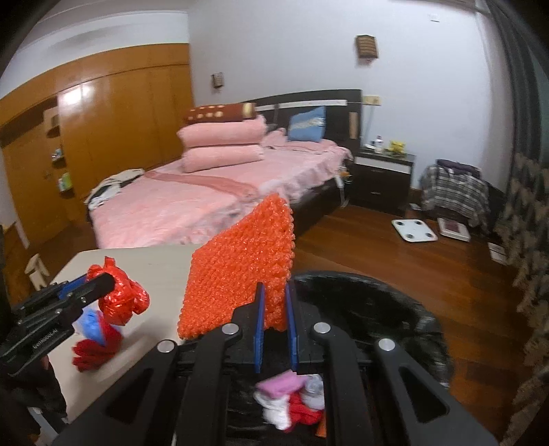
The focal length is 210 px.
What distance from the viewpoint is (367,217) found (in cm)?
154.3

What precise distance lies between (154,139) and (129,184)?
1.734 m

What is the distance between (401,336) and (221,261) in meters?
0.259

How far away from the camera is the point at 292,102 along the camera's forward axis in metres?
1.960

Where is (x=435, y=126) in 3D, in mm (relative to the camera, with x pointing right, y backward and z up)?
(1378, -1228, 923)

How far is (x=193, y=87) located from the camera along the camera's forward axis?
285.6cm

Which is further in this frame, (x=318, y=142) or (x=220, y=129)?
(x=318, y=142)

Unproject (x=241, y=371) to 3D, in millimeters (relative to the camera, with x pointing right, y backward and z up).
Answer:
(-12, -64, -50)

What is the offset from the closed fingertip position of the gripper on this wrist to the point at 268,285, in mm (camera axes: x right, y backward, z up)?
(-5, -1, 4)

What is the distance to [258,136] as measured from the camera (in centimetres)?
133.5

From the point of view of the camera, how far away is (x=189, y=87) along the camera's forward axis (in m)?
2.813

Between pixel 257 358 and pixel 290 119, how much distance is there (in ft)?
7.578

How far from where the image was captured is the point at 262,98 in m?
2.174

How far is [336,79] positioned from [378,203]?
50.85 inches

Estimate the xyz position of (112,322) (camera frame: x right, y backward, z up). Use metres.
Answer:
(-0.147, -0.137, -0.080)

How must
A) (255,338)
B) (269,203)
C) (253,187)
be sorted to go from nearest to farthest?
(255,338)
(269,203)
(253,187)

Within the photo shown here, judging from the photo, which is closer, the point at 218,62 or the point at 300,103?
the point at 300,103

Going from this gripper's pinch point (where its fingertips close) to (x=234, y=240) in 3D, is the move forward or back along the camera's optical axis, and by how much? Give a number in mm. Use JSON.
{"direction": "forward", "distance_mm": 39}

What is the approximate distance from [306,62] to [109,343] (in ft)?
8.250

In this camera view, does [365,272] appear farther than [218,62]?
No

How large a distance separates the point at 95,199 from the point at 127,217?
2.683 ft

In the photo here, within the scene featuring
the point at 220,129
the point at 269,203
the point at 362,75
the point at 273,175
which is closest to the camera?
the point at 269,203

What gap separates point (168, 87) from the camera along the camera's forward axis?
99.59 inches

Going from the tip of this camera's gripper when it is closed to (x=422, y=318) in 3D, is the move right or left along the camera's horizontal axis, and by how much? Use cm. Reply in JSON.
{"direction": "right", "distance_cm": 19.7}

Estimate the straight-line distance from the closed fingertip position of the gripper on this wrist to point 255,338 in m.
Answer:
0.053

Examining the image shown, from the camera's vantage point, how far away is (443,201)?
1.263 m

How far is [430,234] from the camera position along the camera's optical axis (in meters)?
1.235
